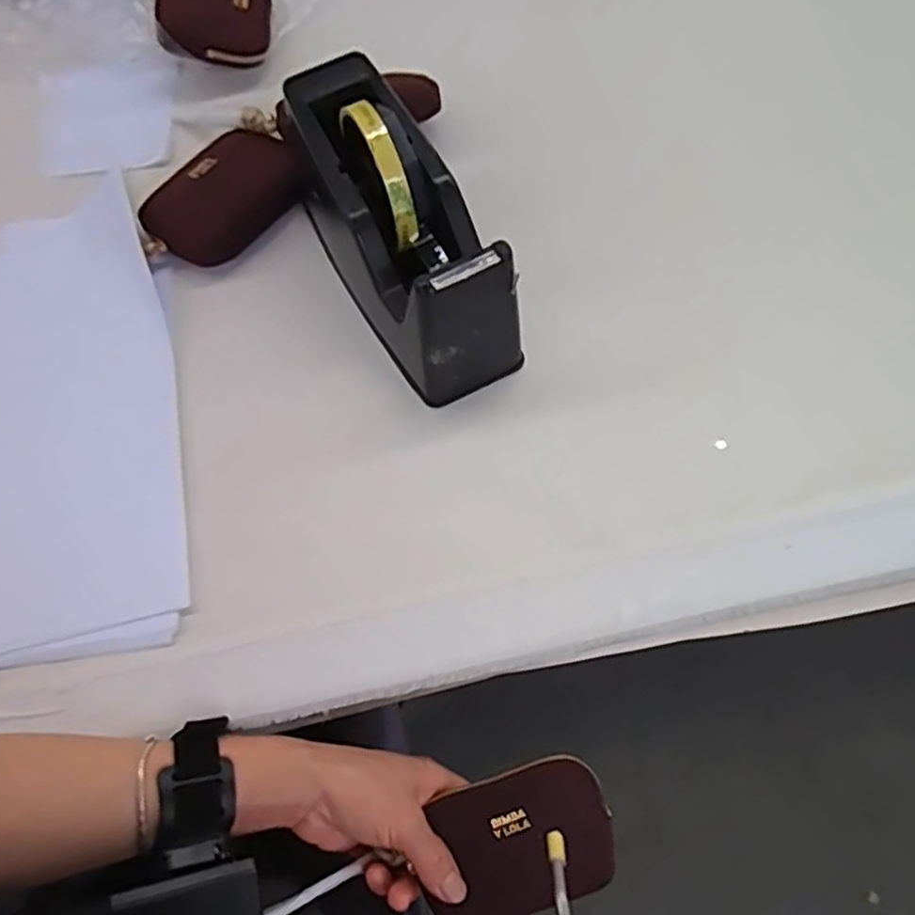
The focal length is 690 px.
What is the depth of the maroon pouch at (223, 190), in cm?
49.8
